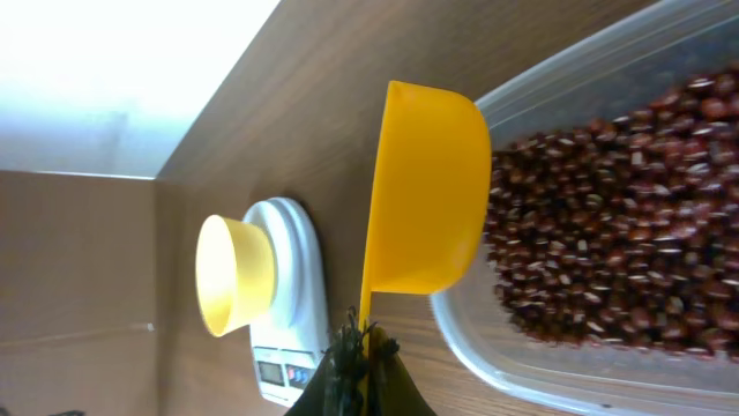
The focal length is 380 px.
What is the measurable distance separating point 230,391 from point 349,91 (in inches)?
18.99

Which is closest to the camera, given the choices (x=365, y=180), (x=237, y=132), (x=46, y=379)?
(x=365, y=180)

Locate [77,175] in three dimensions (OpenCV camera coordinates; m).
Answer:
(-0.757, -0.085, 0.975)

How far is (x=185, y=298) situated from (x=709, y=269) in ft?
2.764

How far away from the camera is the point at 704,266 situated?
0.407 feet

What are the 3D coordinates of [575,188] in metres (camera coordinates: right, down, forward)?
(0.088, -0.008, 0.156)

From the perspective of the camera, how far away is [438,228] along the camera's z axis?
94mm

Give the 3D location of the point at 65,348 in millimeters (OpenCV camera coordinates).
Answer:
(-737, 345, 908)

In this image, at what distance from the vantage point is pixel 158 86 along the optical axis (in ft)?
2.077

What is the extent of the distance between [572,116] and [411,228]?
3.94 inches

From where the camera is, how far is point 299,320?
36.2 centimetres

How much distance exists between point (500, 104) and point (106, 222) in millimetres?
1140

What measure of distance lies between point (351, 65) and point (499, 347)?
0.285m

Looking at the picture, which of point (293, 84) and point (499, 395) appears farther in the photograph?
point (293, 84)

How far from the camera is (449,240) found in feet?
0.311

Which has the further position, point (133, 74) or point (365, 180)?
point (133, 74)

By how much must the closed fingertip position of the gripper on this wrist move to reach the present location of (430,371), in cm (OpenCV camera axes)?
(4.5, 8.1, 17.0)

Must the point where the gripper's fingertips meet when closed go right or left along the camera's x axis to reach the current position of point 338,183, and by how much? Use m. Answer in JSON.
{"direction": "left", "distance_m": 0.026}

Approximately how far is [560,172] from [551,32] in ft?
0.319

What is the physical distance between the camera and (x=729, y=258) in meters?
0.118

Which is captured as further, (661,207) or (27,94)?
(27,94)

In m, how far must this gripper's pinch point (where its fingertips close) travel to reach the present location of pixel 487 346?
0.081

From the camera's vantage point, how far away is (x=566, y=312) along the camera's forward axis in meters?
0.159

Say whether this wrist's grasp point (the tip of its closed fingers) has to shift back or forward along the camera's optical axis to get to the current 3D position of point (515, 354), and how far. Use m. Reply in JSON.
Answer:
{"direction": "forward", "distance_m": 0.058}

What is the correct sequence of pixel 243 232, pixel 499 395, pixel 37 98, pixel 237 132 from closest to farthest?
pixel 499 395
pixel 243 232
pixel 237 132
pixel 37 98

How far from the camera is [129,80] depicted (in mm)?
609

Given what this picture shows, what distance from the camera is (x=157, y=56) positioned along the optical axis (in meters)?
0.559
